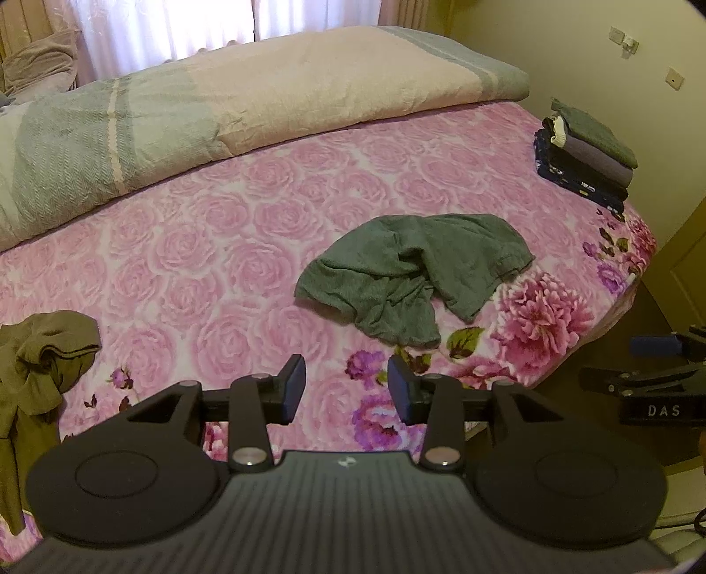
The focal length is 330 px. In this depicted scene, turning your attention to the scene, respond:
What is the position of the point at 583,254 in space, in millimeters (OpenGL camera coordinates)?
(560, 81, -635)

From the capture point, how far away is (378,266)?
517 millimetres

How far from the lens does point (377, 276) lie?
0.518m

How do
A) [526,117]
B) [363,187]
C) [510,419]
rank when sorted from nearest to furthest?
[510,419] → [363,187] → [526,117]

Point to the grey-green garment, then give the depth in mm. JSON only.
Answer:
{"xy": [410, 274], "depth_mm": 541}

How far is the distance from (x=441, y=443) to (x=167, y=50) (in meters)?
1.893

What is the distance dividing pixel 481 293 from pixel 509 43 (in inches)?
83.53

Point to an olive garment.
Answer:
[40, 362]

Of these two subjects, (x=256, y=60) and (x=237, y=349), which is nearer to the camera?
(x=237, y=349)

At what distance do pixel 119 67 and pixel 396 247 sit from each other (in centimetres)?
167.9

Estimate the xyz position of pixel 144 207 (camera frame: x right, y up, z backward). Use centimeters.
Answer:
(-45.0, 18.3, -62.7)

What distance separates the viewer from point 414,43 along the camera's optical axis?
103.7 centimetres

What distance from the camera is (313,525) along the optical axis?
4.5cm

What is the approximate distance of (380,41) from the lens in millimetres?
1028

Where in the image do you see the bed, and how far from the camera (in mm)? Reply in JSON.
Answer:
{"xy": [230, 265], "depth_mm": 561}

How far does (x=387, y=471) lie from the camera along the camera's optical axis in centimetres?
5.9

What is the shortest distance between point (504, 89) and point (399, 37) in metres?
0.490

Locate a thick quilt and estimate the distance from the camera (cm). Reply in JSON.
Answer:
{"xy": [220, 101], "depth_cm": 70.5}

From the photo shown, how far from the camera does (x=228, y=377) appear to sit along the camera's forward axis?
0.450 metres

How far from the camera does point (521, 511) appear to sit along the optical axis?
0.141ft

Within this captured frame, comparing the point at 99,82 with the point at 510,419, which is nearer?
the point at 510,419
